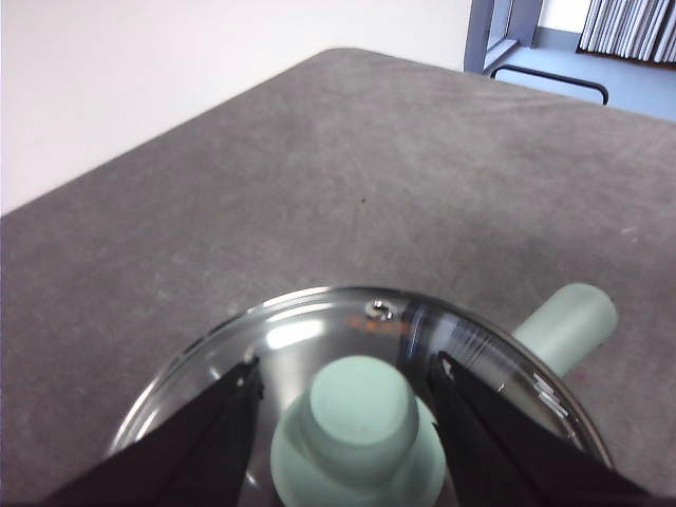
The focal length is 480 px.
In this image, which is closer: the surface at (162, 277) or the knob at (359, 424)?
The knob at (359, 424).

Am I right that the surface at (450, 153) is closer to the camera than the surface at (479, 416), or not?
No.

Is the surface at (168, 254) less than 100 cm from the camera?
Yes.

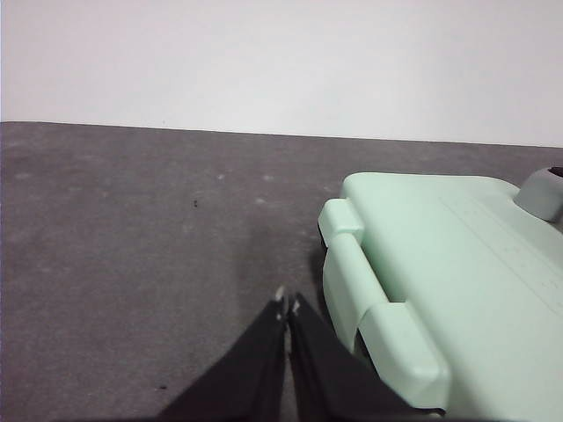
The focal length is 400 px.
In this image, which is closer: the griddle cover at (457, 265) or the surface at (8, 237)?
The griddle cover at (457, 265).

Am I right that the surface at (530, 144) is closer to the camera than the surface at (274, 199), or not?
No.

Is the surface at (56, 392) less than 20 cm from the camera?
No.

